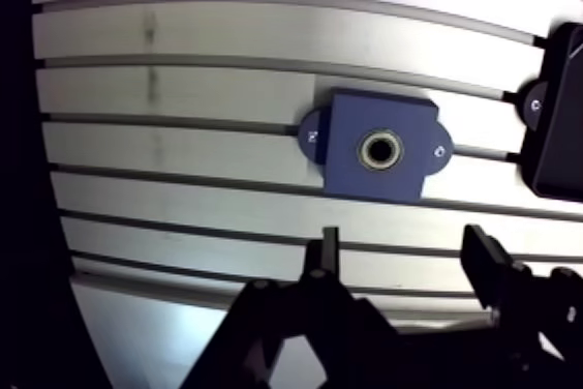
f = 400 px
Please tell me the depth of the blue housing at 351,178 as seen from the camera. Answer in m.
0.291 m
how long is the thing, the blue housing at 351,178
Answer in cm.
12.0 cm
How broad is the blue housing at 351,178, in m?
0.078 m
